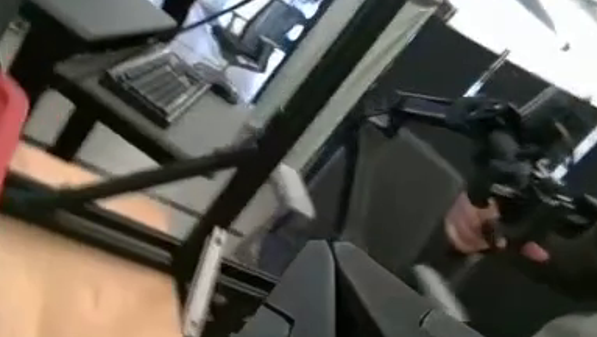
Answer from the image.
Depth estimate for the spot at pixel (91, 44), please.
965 mm
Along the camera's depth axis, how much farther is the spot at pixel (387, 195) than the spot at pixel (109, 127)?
1016 mm
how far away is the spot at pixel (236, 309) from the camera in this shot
806 mm
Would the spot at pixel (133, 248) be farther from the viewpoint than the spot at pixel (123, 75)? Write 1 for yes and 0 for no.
0
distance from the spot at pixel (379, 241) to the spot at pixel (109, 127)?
1242 mm
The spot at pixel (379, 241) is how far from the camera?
1926 mm
